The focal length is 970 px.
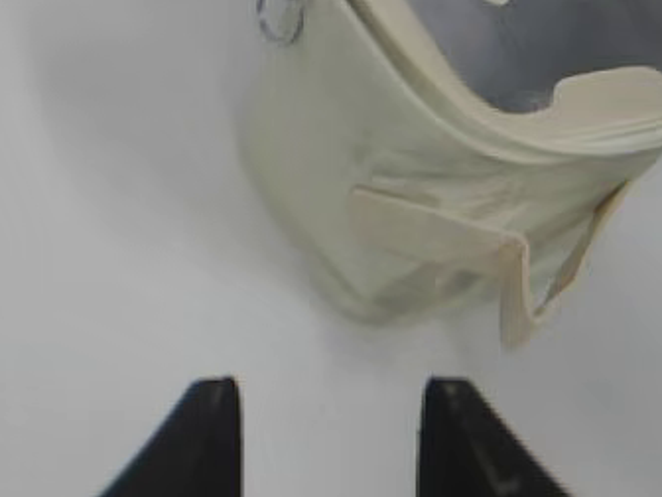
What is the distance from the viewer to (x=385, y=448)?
41.9 cm

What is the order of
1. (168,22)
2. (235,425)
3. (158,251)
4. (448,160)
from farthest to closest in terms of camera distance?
(168,22) → (158,251) → (448,160) → (235,425)

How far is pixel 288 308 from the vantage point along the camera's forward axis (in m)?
0.444

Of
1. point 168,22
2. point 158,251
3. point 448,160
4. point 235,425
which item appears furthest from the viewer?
point 168,22

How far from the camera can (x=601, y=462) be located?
44.9 cm

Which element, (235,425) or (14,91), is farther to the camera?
(14,91)

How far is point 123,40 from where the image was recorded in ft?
1.676

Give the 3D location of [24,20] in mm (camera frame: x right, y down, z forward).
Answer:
(-160, -119, 497)

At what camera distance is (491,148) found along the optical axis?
0.358 metres

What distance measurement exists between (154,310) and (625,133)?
20.9 cm

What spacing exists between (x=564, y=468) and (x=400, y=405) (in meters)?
0.078

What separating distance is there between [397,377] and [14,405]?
0.538 ft

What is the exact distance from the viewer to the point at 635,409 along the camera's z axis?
0.473 m

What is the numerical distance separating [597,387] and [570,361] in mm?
17

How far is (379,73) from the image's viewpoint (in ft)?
1.183

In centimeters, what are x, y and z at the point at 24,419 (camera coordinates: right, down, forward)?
(-11.8, 6.5, 37.7)

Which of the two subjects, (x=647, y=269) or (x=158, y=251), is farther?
(x=647, y=269)

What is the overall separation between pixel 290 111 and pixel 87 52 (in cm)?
13.6

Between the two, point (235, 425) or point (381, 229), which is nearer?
point (235, 425)

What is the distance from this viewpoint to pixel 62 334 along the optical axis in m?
0.402

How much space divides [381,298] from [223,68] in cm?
17.1

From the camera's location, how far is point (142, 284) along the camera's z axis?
42.8cm

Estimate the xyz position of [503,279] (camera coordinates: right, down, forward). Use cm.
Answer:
(7.4, 1.3, 41.8)
